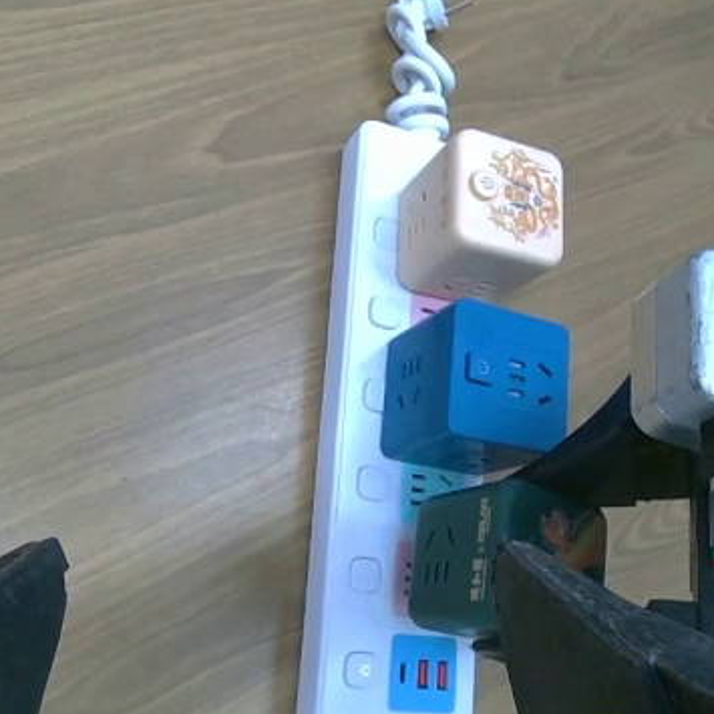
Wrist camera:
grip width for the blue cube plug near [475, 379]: 79mm
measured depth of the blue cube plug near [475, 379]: 314mm
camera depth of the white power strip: 348mm
